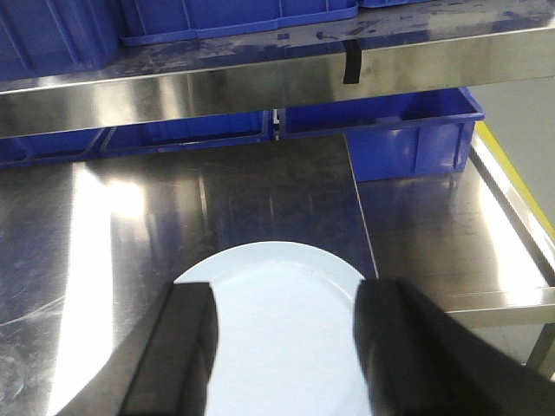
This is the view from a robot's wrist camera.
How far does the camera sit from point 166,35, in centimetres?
64.3 cm
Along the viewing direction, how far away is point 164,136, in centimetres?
123.4 cm
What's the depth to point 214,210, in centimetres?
45.8 cm
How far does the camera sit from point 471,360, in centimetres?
7.6 cm
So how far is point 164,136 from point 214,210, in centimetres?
83.7 cm
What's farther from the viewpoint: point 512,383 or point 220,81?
point 220,81
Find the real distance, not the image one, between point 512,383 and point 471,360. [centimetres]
0.8 cm
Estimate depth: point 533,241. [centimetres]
88.2 cm
